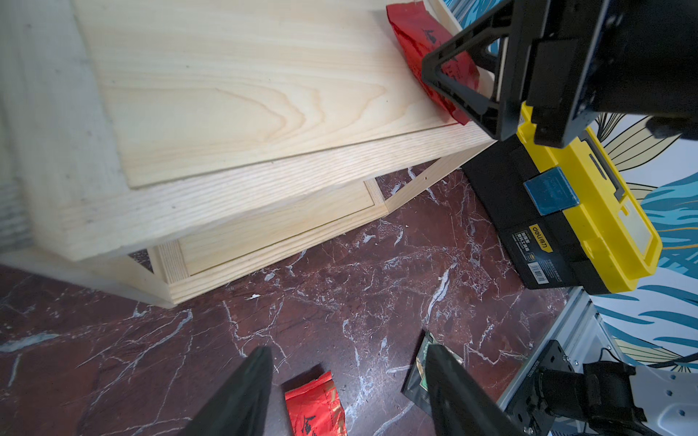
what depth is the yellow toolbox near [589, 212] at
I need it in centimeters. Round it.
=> That's 39 cm.
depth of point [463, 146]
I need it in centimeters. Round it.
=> Close to 20 cm.
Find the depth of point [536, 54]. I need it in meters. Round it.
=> 0.11 m, roughly.
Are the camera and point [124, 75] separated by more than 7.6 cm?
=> Yes.
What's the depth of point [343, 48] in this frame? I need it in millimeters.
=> 173 mm from the camera.
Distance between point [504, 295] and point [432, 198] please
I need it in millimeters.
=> Around 230 mm.
